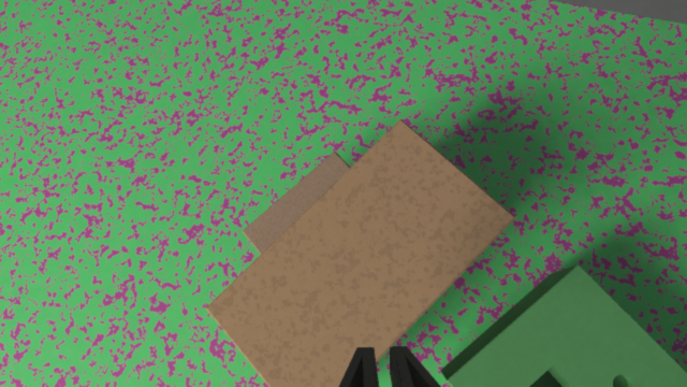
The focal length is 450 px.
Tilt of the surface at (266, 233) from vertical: 90°
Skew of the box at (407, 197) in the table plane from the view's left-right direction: 44°
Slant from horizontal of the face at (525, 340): 0°
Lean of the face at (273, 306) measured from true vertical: 90°
